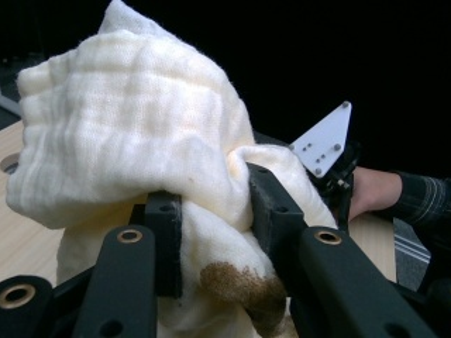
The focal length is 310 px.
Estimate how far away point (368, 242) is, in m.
0.413
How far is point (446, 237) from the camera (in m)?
0.401
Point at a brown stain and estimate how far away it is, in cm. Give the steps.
Position in the image: (238, 286)
Edge pixels: (216, 262), (282, 317)
Size in pixels = √((282 − 216)² + (317 − 262)²) = 86 px
Physical size ≈ 2.1 cm
Distance = focal length × physical size / size in pixels = 310 × 2.1 / 86 = 7.6 cm
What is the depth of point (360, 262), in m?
0.063
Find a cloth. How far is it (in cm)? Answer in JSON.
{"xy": [136, 120], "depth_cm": 9.4}
